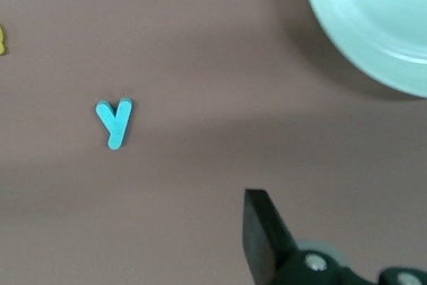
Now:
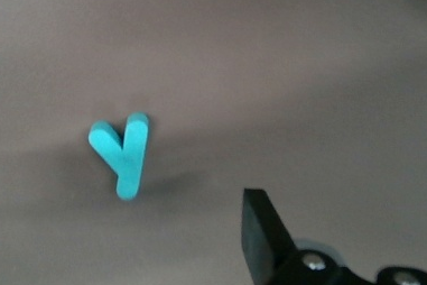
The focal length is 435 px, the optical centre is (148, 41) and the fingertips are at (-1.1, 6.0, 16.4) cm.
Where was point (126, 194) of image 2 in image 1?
[113, 146]
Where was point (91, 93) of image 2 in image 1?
[100, 82]
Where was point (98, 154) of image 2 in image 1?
[100, 118]
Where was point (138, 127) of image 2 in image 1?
[126, 105]
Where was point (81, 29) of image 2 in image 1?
[99, 45]
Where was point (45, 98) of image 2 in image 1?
[72, 82]
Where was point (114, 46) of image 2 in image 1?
[118, 57]
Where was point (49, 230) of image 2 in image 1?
[62, 165]
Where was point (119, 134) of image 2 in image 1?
[114, 108]
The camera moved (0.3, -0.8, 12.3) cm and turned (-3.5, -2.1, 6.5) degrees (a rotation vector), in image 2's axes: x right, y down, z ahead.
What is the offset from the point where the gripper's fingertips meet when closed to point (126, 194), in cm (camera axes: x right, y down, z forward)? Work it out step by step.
In image 1: (113, 146)
Lens distortion: small
Corrected for the turn = (113, 146) rotated by (3.5, 2.1, -6.5) degrees = (140, 120)
Parallax in y = 120 - 194 = -74 px
Pixels from centre = 120 - 41 = 79 px
Depth = (focal length · move down - pixels from centre · move ahead) / parallax = (435 · (-0.8) - 79 · 12.3) / (-74) = (-348 - 971.7) / (-74) = -1319.7 / (-74) = 17.8 cm
Right of the camera = (x - centre x) · depth / focal length = (126 - 148) · 17.8 / 435 = -0.9 cm
Down from the camera = (y - centre y) · depth / focal length = (194 - 41) · 17.8 / 435 = 6.3 cm
From the fingertips = (right, down, depth) - fingertips = (-0.9, 6.3, 17.8) - (-1.1, 6.0, 16.4) = (0.2, 0.3, 1.4) cm
Between the fingers? maybe
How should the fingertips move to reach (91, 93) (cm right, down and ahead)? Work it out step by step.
In image 1: (100, 82)
Lens distortion: small
Corrected for the turn = (100, 82) rotated by (3.5, 2.1, -6.5) degrees = (120, 60)
Parallax in y = 60 - 93 = -33 px
Pixels from centre = 60 - 41 = 19 px
Depth = (focal length · move down - pixels from centre · move ahead) / parallax = (435 · (-0.8) - 19 · 12.3) / (-33) = (-348 - 233.7) / (-33) = -581.7 / (-33) = 17.6 cm
Right of the camera = (x - centre x) · depth / focal length = (91 - 148) · 17.6 / 435 = -2.3 cm
Down from the camera = (y - centre y) · depth / focal length = (93 - 41) · 17.6 / 435 = 2.1 cm
From the fingertips = (right, down, depth) - fingertips = (-2.3, 2.1, 17.6) - (-1.1, 6.0, 16.4) = (-1.2, -3.9, 1.2) cm
Between the fingers? no
